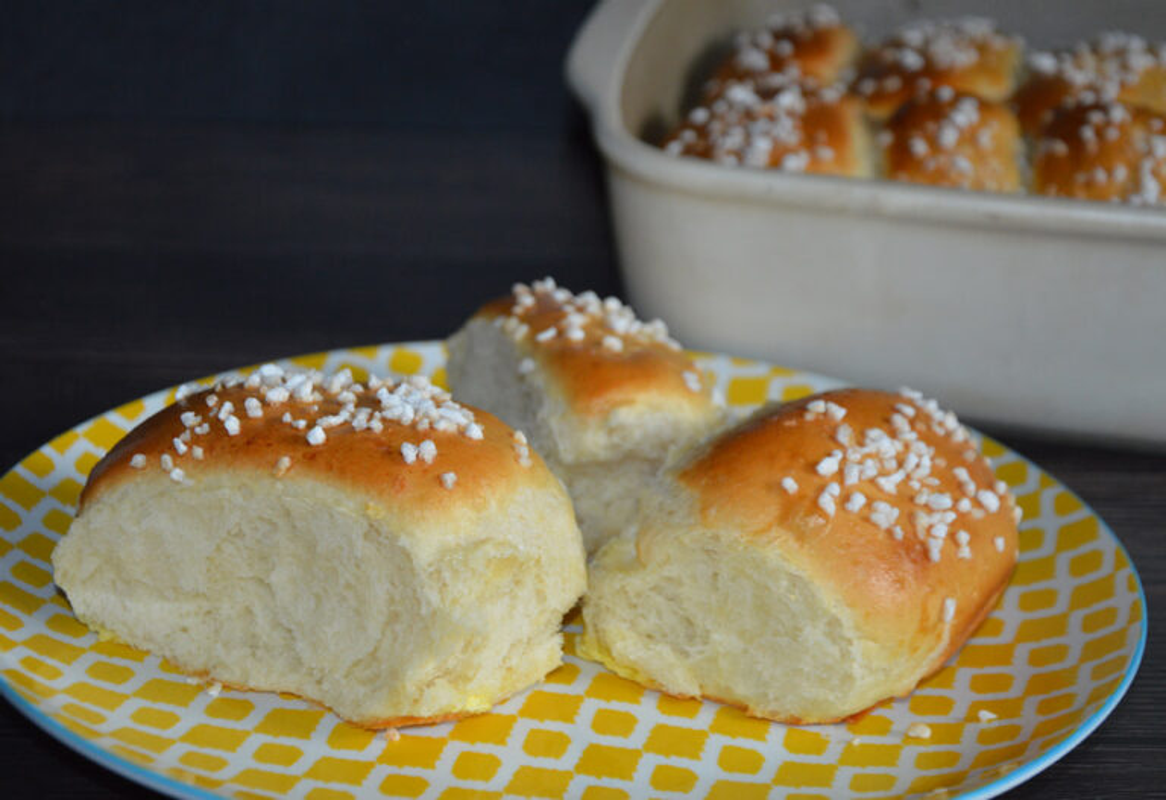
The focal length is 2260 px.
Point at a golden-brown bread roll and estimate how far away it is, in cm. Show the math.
Position in the image: (331, 548)
Opposite edges: (81, 516), (582, 576)
Size in the image = √((582 - 81)² + (576 - 516)²) = 505 px
Physical size ≈ 9.0 cm
Depth = focal length × physical size / size in the image = 2260 × 9.0 / 505 = 40.3 cm
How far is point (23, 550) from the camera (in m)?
0.429
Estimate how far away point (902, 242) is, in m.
0.490
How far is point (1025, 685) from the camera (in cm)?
41.1
